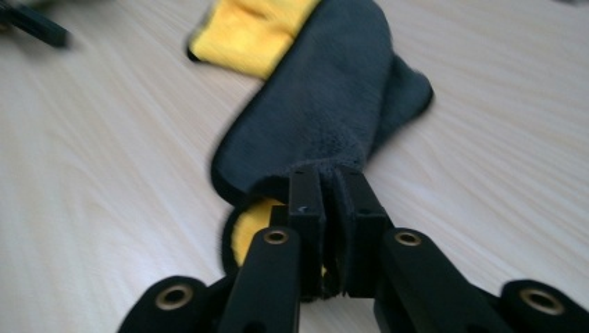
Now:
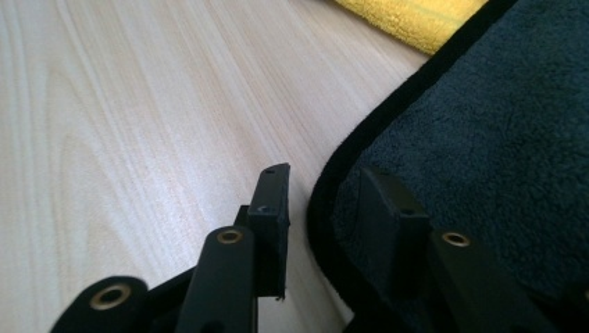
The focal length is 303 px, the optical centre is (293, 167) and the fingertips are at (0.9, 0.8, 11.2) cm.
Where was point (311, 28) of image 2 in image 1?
[204, 80]
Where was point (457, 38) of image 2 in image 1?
[278, 68]
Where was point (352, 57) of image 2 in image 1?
[227, 89]
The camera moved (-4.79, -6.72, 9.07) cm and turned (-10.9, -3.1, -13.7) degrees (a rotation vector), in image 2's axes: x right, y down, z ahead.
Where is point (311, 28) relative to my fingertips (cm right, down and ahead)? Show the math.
In image 1: (204, 80)
Lens distortion: small
Without the rotation = (204, 80) rotated by (10.9, 3.1, 13.7) degrees = (247, -3)
Parallax in x = 247 - 311 = -64 px
Pixels from centre = 247 - 293 = -46 px
Depth = (focal length * move right - pixels from centre * move ahead) / parallax = (303 * (-4.79) - (-46) * 9.07) / (-64) = (-1451.37 - (-417.22)) / (-64) = -1034.15 / (-64) = 16.2 cm
Right of the camera = (x - centre x) * depth / focal length = (311 - 293) * 16.2 / 303 = 1.0 cm
Down from the camera = (y - centre y) * depth / focal length = (28 - 167) * 16.2 / 303 = -7.4 cm
Offset = (right, down, depth) - fingertips = (1.0, -7.4, 16.2) - (0.9, 0.8, 11.2) = (0.1, -8.2, 5.0) cm
Between the fingers? no
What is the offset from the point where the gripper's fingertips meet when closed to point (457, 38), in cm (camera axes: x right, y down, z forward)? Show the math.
In image 1: (278, 68)
Lens distortion: small
Without the rotation = (278, 68) rotated by (10.9, 3.1, 13.7) degrees = (327, 1)
Parallax in x = 327 - 457 = -130 px
Pixels from centre = 327 - 293 = 34 px
Depth = (focal length * move right - pixels from centre * move ahead) / parallax = (303 * (-4.79) - 34 * 9.07) / (-130) = (-1451.37 - 308.38) / (-130) = -1759.75 / (-130) = 13.5 cm
Right of the camera = (x - centre x) * depth / focal length = (457 - 293) * 13.5 / 303 = 7.3 cm
Down from the camera = (y - centre y) * depth / focal length = (38 - 167) * 13.5 / 303 = -5.7 cm
Offset = (right, down, depth) - fingertips = (7.3, -5.7, 13.5) - (0.9, 0.8, 11.2) = (6.4, -6.5, 2.3) cm
Between the fingers? no
